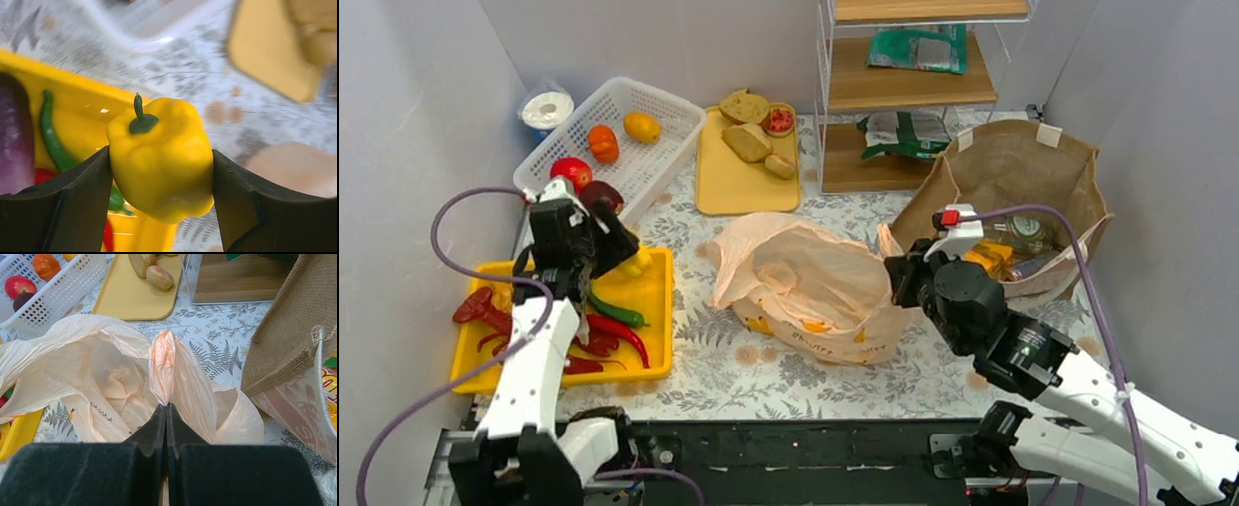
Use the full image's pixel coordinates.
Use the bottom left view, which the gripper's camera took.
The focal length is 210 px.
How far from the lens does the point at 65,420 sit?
0.441 meters

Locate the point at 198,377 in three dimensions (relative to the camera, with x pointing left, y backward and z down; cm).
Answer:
(-2.3, -16.3, -0.4)

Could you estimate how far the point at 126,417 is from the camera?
356 millimetres

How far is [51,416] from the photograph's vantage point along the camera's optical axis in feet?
1.495

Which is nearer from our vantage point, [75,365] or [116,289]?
[75,365]

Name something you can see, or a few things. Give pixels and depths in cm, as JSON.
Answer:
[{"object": "peach plastic bag", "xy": [105, 375], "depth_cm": 36.9}]

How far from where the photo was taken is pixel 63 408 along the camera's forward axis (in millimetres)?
454

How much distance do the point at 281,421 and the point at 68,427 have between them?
1.288 ft

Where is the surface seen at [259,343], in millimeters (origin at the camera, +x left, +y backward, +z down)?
(-157, -353, -66)

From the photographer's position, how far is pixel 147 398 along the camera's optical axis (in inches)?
14.92

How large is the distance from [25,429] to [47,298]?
31.3 cm

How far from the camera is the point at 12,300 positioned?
620 millimetres

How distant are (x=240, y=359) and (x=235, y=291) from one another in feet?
0.515

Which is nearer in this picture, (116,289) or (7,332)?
(116,289)

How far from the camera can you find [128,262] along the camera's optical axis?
0.583 metres

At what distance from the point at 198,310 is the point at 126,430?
0.296 meters

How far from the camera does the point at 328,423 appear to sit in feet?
0.351

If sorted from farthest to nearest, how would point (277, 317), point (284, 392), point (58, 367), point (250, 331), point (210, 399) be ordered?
1. point (250, 331)
2. point (58, 367)
3. point (277, 317)
4. point (284, 392)
5. point (210, 399)
